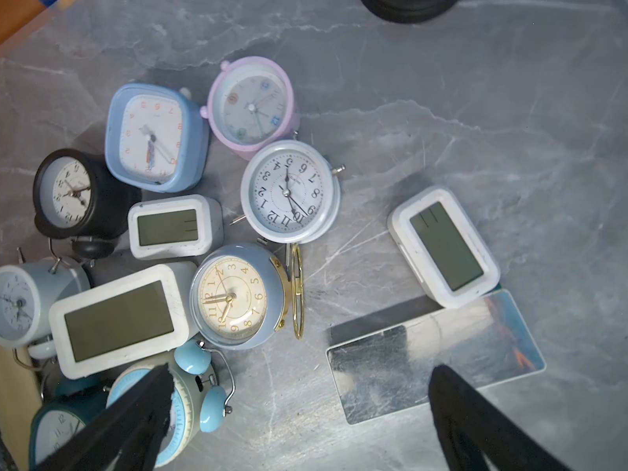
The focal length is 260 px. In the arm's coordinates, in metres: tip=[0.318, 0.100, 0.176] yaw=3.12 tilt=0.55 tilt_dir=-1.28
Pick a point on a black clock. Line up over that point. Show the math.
Black clock: at (82, 201)
Going straight down, the gripper lands at: (334, 296)
Offset right in the image ≈ -0.251 m
Offset up in the image ≈ 0.087 m
Image right, in the arm's axes = (cos(yaw), sin(yaw)) = (cos(3.12), sin(3.12)) = (-1.000, 0.022)
Image up, in the arm's axes = (-sin(yaw), cos(yaw)) = (-0.022, -1.000)
Move = offset right × image right + offset up × image up = -0.251 × (-1.000, 0.022) + 0.087 × (-0.022, -1.000) = (0.249, -0.093) m
Goal = tip + move = (0.318, 0.100) + (0.249, -0.093) = (0.567, 0.007) m
Distance to move = √(0.249² + (-0.093)²) = 0.266 m
Lined up before moving (within 0.02 m)? 0.266 ≥ 0.02, so no
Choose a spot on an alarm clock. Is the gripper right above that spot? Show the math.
Alarm clock: at (157, 131)
Going straight down, the gripper lands at: (334, 296)
Offset right in the image ≈ -0.170 m
Offset up in the image ≈ 0.150 m
Image right, in the arm's axes = (cos(yaw), sin(yaw)) = (cos(3.12), sin(3.12)) = (-1.000, 0.022)
Image up, in the arm's axes = (-sin(yaw), cos(yaw)) = (-0.022, -1.000)
Move = offset right × image right + offset up × image up = -0.170 × (-1.000, 0.022) + 0.150 × (-0.022, -1.000) = (0.167, -0.154) m
Goal = tip + move = (0.318, 0.100) + (0.167, -0.154) = (0.485, -0.054) m
Distance to move = √(0.167² + (-0.154)²) = 0.227 m
Lined up (within 0.02 m)? 0.227 ≥ 0.02, so no
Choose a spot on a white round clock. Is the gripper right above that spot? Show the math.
White round clock: at (289, 183)
Going straight down, the gripper lands at: (334, 296)
Offset right in the image ≈ -0.037 m
Offset up in the image ≈ 0.096 m
Image right, in the arm's axes = (cos(yaw), sin(yaw)) = (cos(3.12), sin(3.12)) = (-1.000, 0.022)
Image up, in the arm's axes = (-sin(yaw), cos(yaw)) = (-0.022, -1.000)
Move = offset right × image right + offset up × image up = -0.037 × (-1.000, 0.022) + 0.096 × (-0.022, -1.000) = (0.035, -0.097) m
Goal = tip + move = (0.318, 0.100) + (0.035, -0.097) = (0.353, 0.003) m
Distance to move = √(0.035² + (-0.097)²) = 0.103 m
Lined up (within 0.02 m)? 0.103 ≥ 0.02, so no
